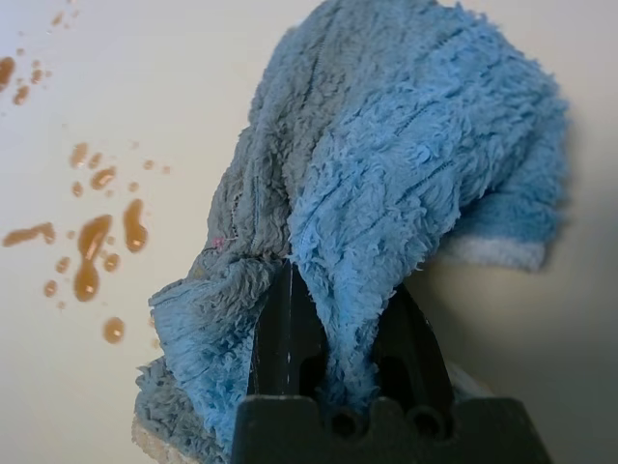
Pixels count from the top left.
Question: Tell me how far it is between the point at 305,37 and the crumpled blue terry-cloth rag seen at 386,185.
Answer: approx. 5.4 cm

Question: Please report the distance between the lens and the crumpled blue terry-cloth rag seen at 386,185.
Answer: approx. 8.5 cm

Question: How far away from the viewer does the point at 323,101 sit?
Answer: approx. 10.3 cm

Question: Let me know the depth of the point at 518,225.
Answer: approx. 9.2 cm

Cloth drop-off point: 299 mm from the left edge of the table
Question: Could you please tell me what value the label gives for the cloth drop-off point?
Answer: The label gives 299 mm from the left edge of the table.

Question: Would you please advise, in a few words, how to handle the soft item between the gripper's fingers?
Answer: Grip it firmly; keep it bunched.

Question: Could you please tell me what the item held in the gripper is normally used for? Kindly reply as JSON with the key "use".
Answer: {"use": "wiping and cleaning surfaces"}

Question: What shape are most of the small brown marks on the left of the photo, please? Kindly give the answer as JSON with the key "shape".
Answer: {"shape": "rounded droplets"}

